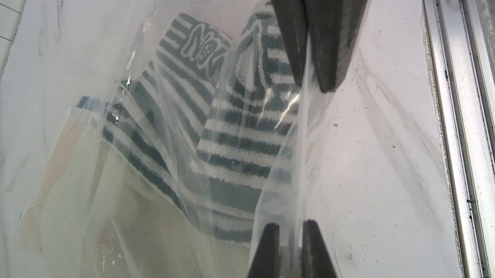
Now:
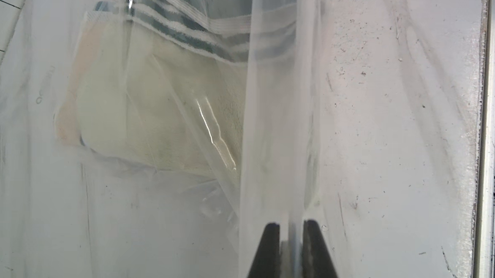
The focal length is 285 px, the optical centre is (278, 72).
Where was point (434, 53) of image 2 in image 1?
[393, 96]
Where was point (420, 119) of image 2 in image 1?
[393, 159]
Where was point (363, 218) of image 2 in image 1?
[360, 267]
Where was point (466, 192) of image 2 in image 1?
[446, 221]
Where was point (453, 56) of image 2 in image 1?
[410, 96]
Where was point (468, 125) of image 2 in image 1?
[435, 157]
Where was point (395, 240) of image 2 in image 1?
out of view
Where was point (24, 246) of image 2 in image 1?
out of view
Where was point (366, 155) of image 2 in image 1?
[352, 203]
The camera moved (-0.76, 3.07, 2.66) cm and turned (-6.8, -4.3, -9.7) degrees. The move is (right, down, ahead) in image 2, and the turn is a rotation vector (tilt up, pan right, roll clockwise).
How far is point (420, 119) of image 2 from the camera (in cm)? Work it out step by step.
Same point in image 1: (393, 159)
Lens distortion: small, but non-square pixels can throw off triangulation
Depth by eye ≈ 29.2 cm
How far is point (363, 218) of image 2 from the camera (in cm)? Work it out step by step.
Same point in image 1: (360, 267)
Lens distortion: small, but non-square pixels can throw off triangulation
Depth by eye ≈ 28.4 cm
